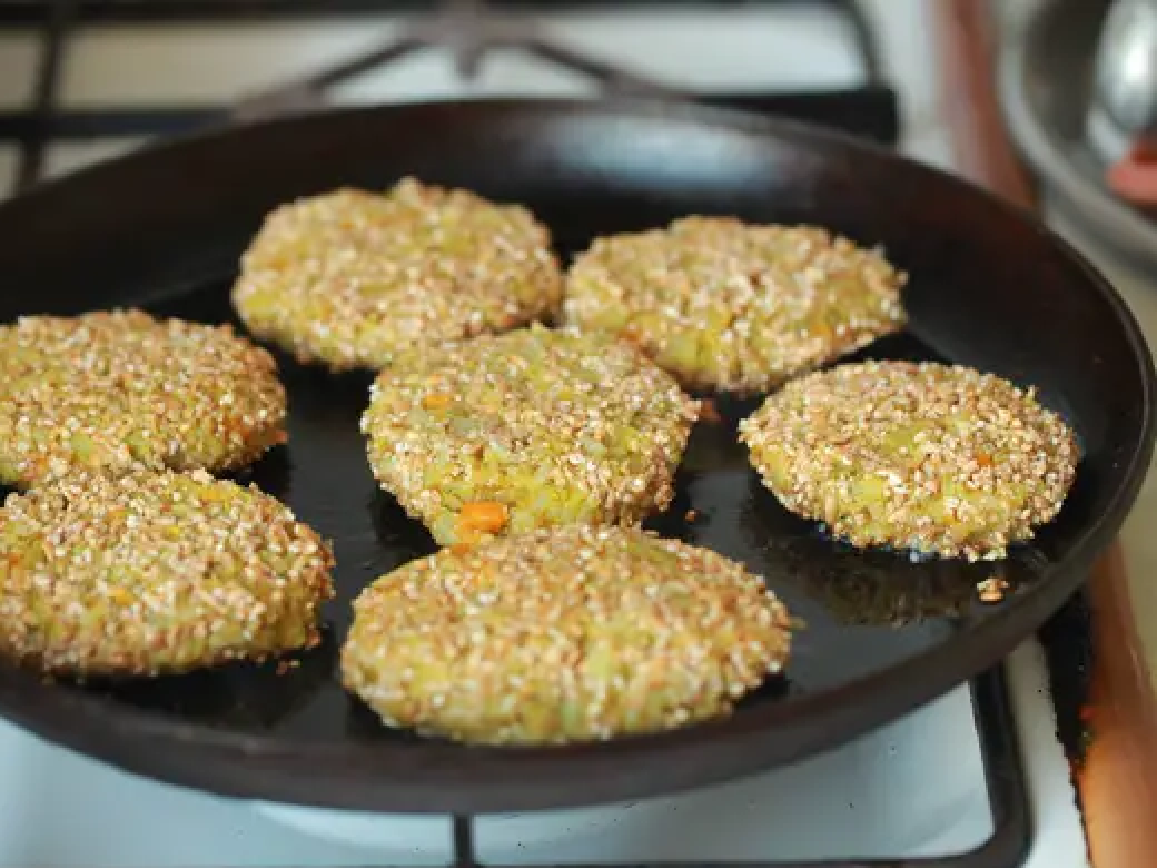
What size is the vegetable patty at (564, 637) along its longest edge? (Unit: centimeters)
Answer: 8.4 cm
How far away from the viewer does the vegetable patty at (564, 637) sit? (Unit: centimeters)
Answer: 47.2 cm
